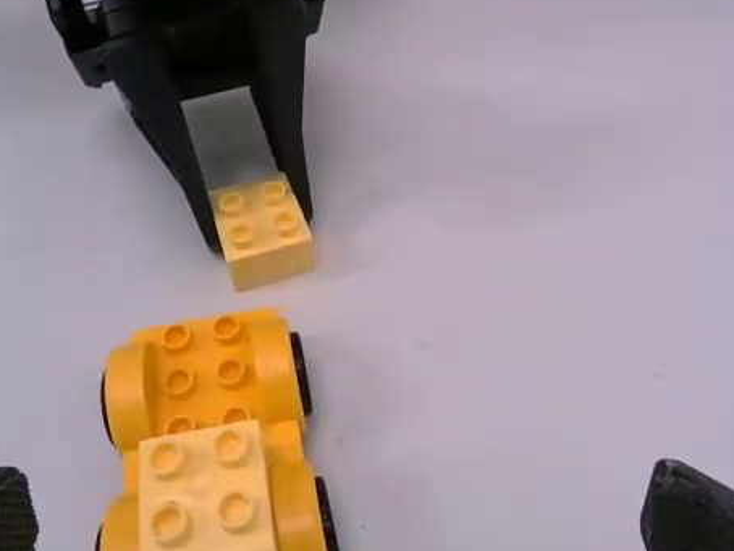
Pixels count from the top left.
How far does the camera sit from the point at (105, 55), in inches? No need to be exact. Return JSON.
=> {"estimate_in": 8}
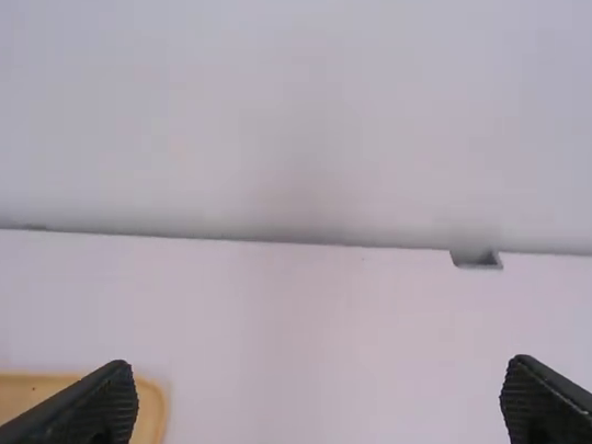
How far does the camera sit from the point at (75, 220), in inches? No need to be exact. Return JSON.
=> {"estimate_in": 22}
